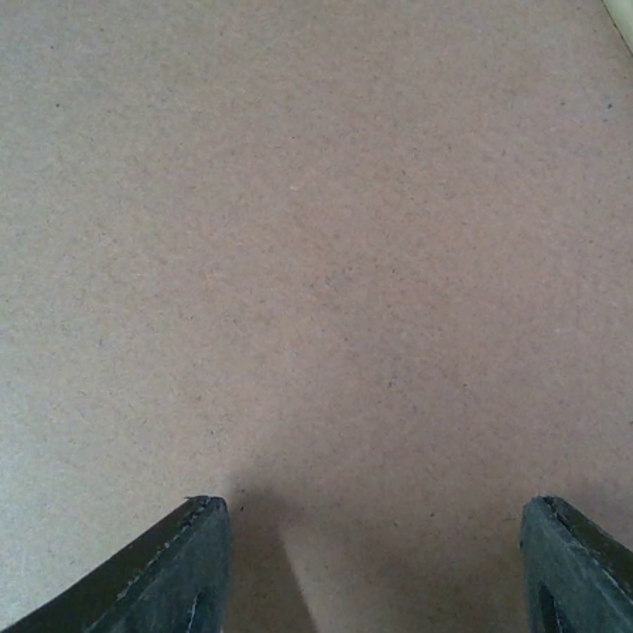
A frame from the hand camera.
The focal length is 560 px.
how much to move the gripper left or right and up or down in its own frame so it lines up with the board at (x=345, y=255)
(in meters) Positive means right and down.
(-0.007, -0.037)

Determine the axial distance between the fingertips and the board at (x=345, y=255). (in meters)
0.038

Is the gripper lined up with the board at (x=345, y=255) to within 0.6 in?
no

